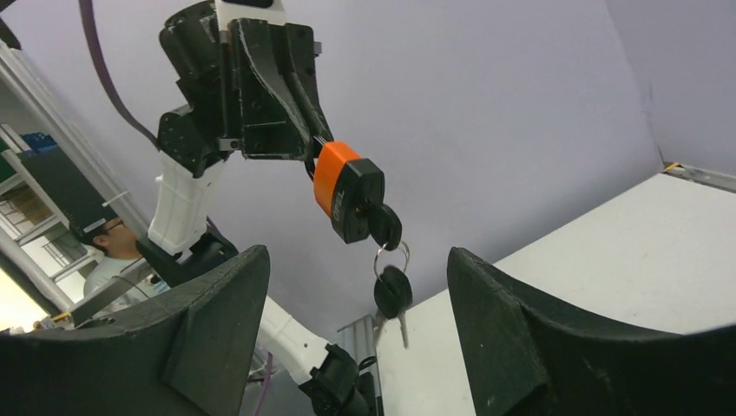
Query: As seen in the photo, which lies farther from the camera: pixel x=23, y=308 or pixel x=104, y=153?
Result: pixel x=23, y=308
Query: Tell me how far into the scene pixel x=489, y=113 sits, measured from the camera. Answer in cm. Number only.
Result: 77
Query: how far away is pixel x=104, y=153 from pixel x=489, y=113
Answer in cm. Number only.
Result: 79
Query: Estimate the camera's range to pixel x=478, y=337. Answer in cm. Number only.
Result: 11
